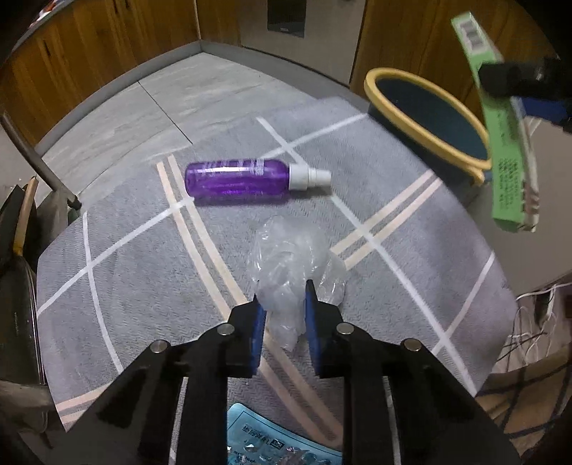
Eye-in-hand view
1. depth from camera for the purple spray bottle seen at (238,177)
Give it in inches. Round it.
Roughly 7in.
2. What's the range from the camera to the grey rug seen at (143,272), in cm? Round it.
16cm from the camera.
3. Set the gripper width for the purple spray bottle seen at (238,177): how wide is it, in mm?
31mm wide.
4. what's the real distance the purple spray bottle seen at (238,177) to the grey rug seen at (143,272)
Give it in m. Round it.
The distance is about 0.12m.
